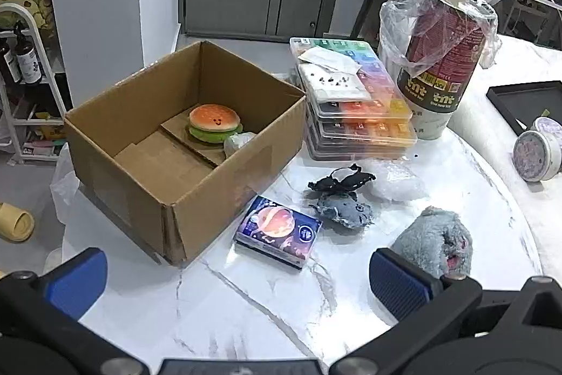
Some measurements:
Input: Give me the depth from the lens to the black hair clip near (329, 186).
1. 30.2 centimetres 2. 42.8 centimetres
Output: 2.
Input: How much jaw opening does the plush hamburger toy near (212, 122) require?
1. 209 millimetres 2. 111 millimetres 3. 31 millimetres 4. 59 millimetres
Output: 4.
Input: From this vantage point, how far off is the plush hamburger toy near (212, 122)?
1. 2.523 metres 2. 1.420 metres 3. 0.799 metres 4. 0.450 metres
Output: 4.
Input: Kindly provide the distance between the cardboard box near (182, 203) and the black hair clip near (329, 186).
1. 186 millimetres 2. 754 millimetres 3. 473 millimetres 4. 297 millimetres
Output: 1.
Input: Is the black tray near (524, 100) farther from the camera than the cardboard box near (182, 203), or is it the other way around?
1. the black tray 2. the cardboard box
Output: 1.
